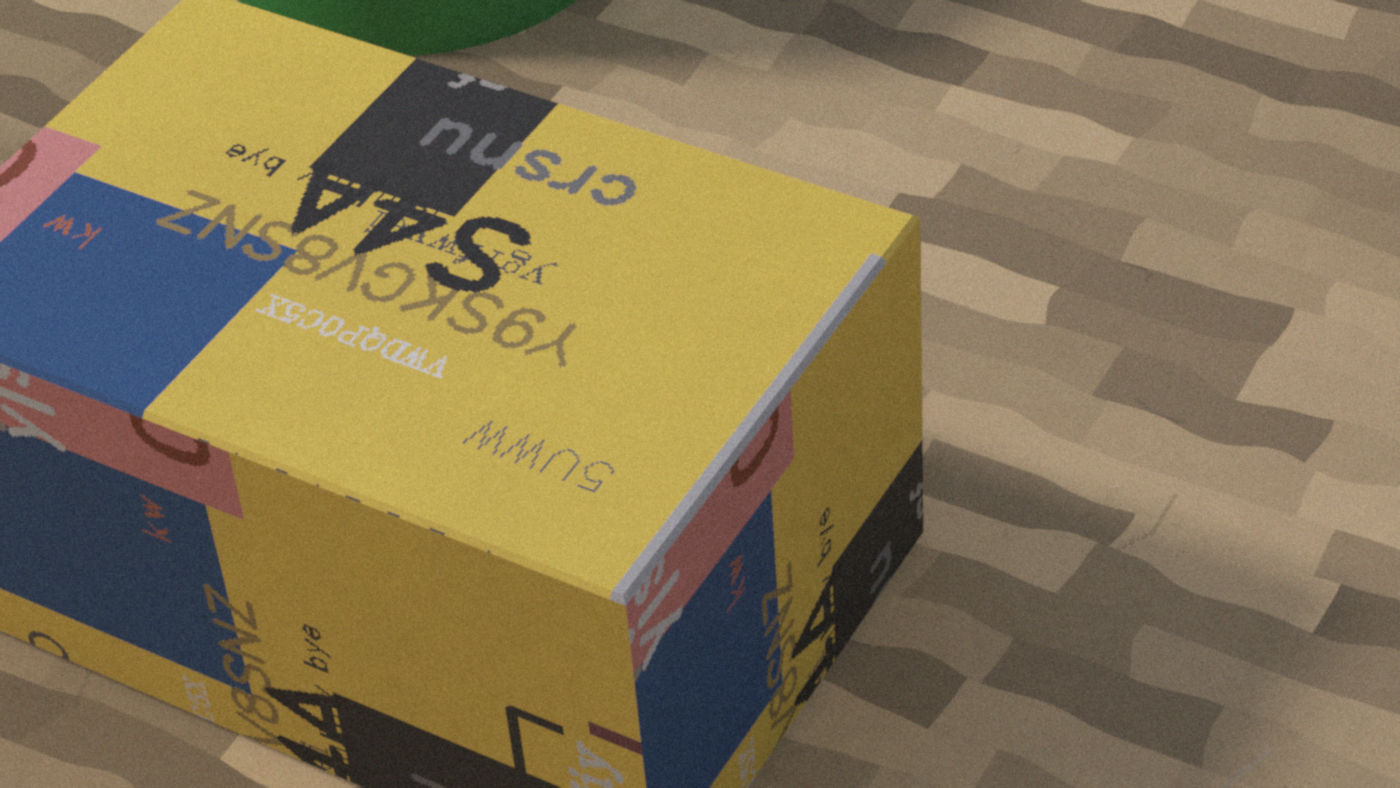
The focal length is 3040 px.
1. Which is more close to camera, point <749, 720> or point <416, 38>?
That's point <749, 720>.
2. Which is more close to camera, point <420, 551> or point <841, 642>?
That's point <420, 551>.
3. Which is more close to camera, point <418, 50> or point <907, 707>?
That's point <907, 707>.
4. the camera and point <931, 283> more than 70 centimeters apart? Return a boolean.
false
5. Point <931, 283> is how far from point <841, 642>? (Unit: centimeters)
Best guess: 8.3 centimeters.
6. Say how far point <907, 707> is from point <420, 551>. (Unit: centimeters)
Approximately 8.8 centimeters.
